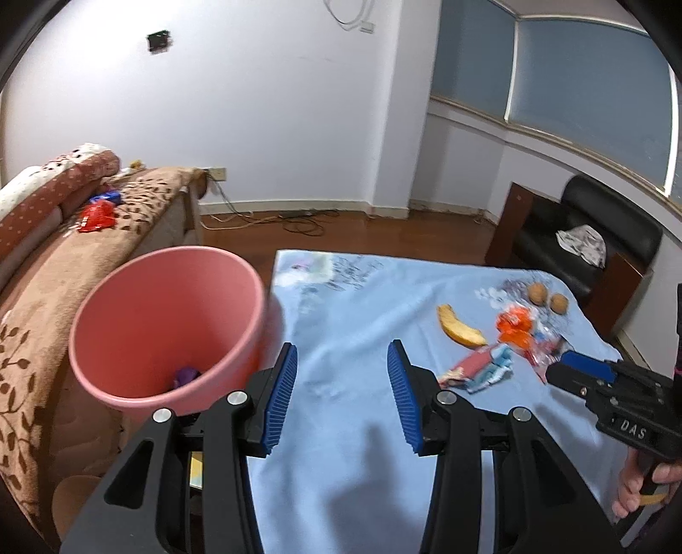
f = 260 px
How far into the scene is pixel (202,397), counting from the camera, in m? Looks like 0.159 m.
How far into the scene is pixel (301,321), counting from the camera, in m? Looks like 0.258 m.
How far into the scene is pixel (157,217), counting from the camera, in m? Looks like 0.497 m.
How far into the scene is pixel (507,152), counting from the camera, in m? Looks like 1.811 m.
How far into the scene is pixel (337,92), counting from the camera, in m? Looks like 1.317 m.
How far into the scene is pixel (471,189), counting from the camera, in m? Looks like 2.064 m.
